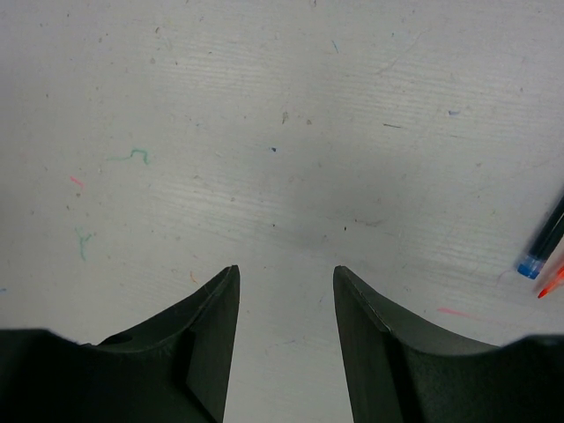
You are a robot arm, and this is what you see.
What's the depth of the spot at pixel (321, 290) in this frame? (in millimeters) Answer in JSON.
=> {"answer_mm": 227}
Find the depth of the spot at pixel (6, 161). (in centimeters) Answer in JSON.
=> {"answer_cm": 27.1}
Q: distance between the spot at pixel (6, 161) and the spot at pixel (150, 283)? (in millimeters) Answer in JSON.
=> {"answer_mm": 152}
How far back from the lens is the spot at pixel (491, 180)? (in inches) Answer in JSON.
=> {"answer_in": 7.4}
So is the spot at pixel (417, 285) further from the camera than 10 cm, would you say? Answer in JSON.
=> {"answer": true}
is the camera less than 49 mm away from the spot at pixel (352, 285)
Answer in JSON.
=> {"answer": false}
